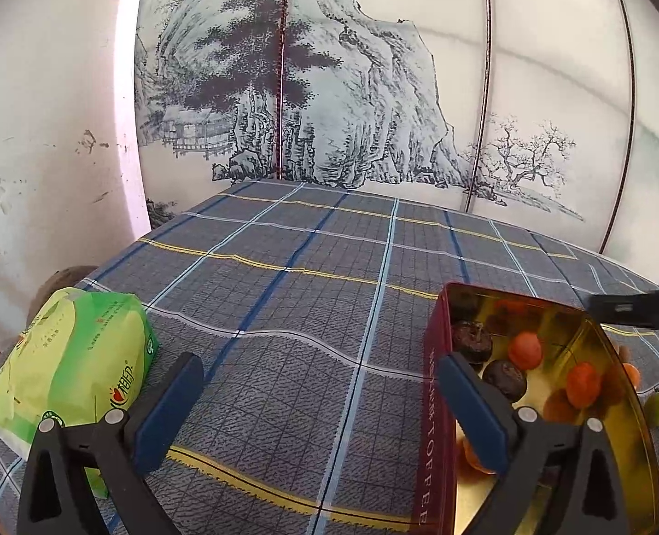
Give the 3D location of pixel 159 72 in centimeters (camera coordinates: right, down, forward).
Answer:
(-48.4, -56.8, 56.2)

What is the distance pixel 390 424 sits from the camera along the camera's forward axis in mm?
159

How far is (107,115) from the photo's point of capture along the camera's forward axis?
0.594m

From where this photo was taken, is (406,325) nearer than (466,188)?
Yes

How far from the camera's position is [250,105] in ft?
2.009

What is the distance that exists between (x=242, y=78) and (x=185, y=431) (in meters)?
0.736

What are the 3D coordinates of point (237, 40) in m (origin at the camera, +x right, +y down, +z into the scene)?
(-0.225, -0.572, 0.514)

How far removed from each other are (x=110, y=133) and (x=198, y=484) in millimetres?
997

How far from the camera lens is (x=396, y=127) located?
0.601 m

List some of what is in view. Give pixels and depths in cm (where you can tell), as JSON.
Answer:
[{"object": "green grape-like fruit", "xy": [656, 407]}, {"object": "apple", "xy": [525, 349], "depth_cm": 18.0}, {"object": "green tissue pack", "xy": [74, 365]}]

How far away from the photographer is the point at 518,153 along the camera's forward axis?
21.95 inches

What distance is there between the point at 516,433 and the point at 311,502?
0.374 ft

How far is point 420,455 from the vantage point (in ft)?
0.446

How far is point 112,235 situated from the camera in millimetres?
758

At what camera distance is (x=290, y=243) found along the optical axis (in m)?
0.363

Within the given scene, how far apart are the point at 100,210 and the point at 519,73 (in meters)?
1.267

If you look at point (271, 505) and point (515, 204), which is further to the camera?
point (515, 204)

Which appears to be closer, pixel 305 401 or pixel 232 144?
pixel 305 401
